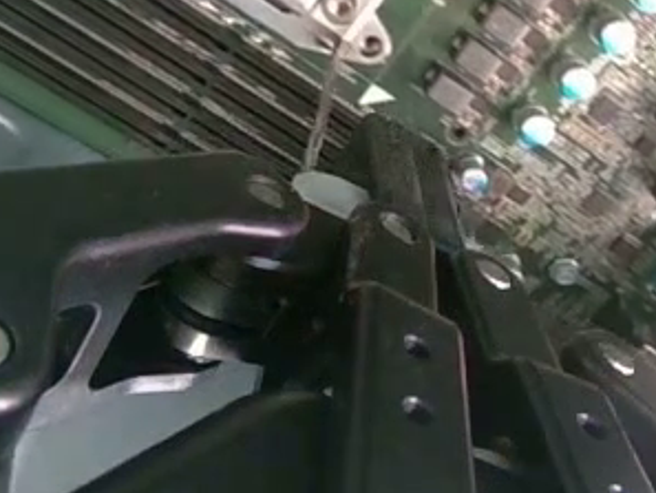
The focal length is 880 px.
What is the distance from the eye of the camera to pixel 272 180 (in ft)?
0.38

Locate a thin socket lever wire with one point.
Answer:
(328,98)

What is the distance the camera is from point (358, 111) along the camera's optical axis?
0.22 m

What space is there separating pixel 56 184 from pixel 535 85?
6.04 inches

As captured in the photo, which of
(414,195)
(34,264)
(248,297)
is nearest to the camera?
(34,264)

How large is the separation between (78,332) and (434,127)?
0.15 metres

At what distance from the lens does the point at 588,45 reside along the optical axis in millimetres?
213

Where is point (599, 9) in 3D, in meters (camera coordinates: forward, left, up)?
(0.209, -0.066, 0.057)

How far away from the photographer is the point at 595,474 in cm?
8.5

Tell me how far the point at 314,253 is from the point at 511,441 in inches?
1.39

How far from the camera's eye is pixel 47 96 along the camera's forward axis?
0.22 m

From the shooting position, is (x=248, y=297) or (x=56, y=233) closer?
(x=56, y=233)

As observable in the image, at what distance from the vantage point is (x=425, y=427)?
81mm

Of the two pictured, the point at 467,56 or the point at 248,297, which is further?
the point at 467,56

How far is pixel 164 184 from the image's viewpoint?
0.10 metres

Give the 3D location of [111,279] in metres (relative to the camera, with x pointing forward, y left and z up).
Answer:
(0.092, 0.023, -0.003)

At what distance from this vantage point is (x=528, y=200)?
23.5 centimetres

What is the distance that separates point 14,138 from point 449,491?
0.17m
